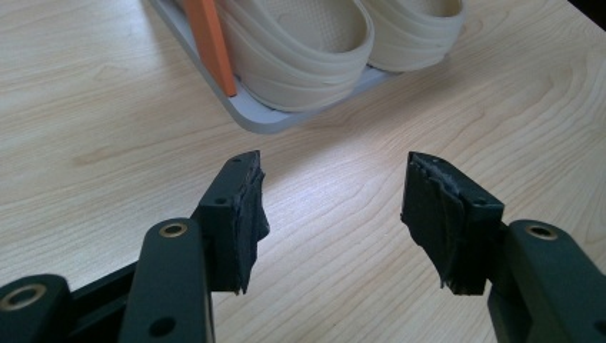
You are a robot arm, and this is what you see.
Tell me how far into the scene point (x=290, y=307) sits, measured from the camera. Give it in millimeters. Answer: 166 mm
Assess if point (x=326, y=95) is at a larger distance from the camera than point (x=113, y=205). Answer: yes
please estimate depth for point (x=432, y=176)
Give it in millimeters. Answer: 87 mm
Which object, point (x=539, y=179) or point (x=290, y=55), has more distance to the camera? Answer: point (x=539, y=179)
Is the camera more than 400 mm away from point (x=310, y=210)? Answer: no
